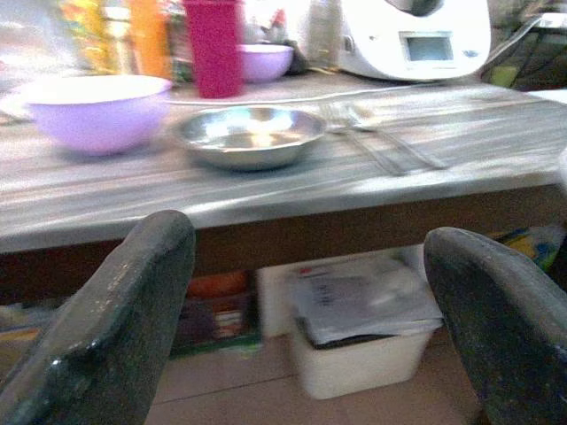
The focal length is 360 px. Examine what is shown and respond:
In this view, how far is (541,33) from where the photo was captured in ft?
2.585

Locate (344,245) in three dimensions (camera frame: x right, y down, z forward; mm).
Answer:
(51, 29, 315)

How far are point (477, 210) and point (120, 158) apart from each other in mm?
345

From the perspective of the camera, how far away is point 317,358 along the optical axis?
76.6cm

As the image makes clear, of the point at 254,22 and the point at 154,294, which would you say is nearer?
the point at 154,294

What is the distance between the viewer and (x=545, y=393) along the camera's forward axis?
59 mm

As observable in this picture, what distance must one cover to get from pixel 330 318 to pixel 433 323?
0.235 m

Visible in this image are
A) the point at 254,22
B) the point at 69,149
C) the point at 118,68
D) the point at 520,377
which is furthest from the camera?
the point at 254,22

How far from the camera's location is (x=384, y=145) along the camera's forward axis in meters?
0.396

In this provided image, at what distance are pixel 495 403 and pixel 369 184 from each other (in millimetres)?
253

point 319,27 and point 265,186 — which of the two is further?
point 319,27

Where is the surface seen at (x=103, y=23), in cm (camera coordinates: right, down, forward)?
(-33.5, -35.0, 65.4)

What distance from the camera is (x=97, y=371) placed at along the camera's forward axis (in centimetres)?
5.4

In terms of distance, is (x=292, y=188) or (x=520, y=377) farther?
(x=292, y=188)

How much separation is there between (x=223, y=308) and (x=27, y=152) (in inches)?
26.12

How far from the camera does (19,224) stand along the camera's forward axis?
256mm

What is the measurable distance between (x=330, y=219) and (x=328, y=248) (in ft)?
0.110

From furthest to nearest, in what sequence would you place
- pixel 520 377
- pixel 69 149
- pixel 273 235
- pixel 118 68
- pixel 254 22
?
pixel 254 22 → pixel 118 68 → pixel 69 149 → pixel 273 235 → pixel 520 377

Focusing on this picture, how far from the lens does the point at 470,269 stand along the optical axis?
78 millimetres

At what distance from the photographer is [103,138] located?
1.095ft

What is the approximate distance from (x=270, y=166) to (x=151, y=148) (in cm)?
14.7

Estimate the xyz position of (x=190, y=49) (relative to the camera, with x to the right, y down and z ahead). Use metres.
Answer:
(-0.153, -0.263, 0.570)

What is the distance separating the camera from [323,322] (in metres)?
0.772
